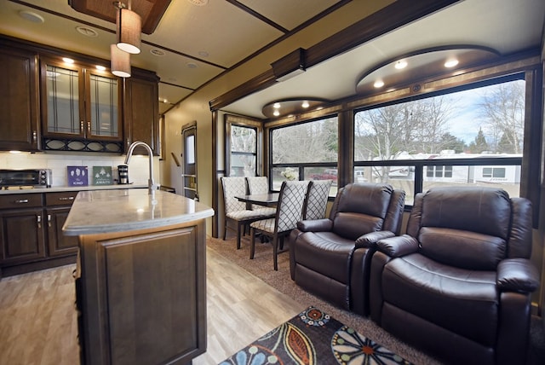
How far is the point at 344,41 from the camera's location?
1.88 metres

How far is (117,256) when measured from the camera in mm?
1126

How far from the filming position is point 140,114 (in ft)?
11.7

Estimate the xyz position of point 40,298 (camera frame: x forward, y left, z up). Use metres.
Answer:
(2.21, 2.25, -1.12)

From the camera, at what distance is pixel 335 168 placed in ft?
12.1

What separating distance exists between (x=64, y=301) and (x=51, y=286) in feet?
1.54

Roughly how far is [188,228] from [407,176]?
2.74 m

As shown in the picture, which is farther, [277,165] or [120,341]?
[277,165]

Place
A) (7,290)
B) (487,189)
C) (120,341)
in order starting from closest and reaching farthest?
(120,341) → (487,189) → (7,290)

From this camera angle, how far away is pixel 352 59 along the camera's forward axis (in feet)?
7.44

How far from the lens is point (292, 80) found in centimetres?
280

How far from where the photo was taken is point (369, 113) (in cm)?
325

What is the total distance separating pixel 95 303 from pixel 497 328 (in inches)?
82.9

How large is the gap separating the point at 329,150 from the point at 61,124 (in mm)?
3857

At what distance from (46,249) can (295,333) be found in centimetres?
319

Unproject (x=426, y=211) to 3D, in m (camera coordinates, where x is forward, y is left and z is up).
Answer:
(2.18, -1.47, -0.28)

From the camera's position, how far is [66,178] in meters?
3.30

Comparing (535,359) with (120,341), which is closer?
(120,341)

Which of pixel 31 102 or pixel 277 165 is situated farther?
pixel 277 165

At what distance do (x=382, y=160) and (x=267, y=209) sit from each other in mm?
2006

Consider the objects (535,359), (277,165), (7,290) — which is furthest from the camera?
(277,165)

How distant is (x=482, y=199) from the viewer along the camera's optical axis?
191 cm

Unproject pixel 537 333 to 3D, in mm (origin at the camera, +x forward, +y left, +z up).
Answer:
(1685, -1960, -1117)
